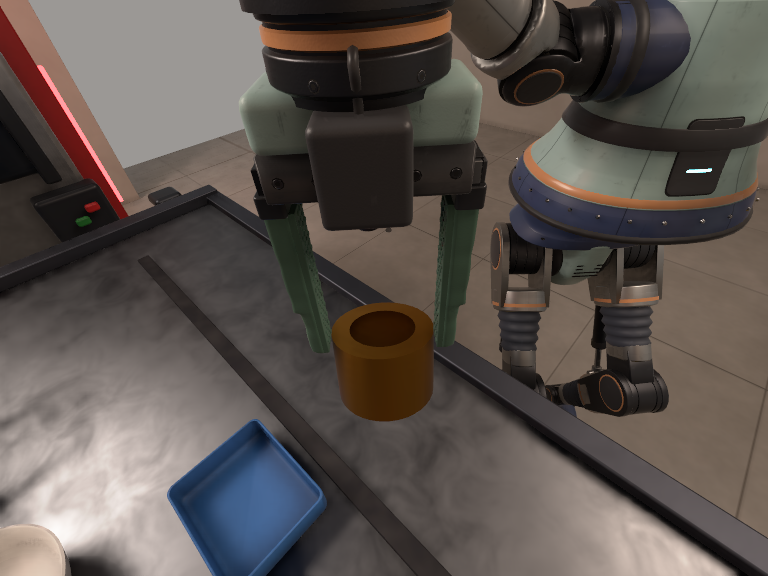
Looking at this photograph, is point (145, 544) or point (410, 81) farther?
point (145, 544)

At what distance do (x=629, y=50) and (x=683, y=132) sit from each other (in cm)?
13.6

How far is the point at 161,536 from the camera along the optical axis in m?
0.40

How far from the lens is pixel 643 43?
0.43 meters

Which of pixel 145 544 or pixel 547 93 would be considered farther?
pixel 547 93

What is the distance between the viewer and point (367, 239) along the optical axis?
7.052 feet

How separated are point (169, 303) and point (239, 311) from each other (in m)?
0.14

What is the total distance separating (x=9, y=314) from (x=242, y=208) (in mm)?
483

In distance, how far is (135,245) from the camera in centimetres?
83.0

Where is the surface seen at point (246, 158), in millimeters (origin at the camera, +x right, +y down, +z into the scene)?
(-1196, -1126, 3130)

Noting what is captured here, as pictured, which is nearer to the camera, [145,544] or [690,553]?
[690,553]

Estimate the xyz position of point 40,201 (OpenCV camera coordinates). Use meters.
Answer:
(-0.973, -0.245, 1.019)

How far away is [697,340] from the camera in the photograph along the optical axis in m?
1.50

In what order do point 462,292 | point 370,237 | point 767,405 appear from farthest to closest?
point 370,237
point 767,405
point 462,292

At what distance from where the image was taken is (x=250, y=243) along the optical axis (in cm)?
81.3

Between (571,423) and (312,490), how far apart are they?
32.9cm

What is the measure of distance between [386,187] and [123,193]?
124.59 inches

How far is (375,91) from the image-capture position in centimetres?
10.4

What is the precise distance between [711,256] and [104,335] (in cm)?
254.7

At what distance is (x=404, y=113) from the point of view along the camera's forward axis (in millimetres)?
108

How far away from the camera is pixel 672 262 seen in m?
1.86

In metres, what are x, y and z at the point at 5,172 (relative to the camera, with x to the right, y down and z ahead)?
(-0.978, -0.299, 0.930)

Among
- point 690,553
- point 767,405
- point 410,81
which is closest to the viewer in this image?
point 410,81
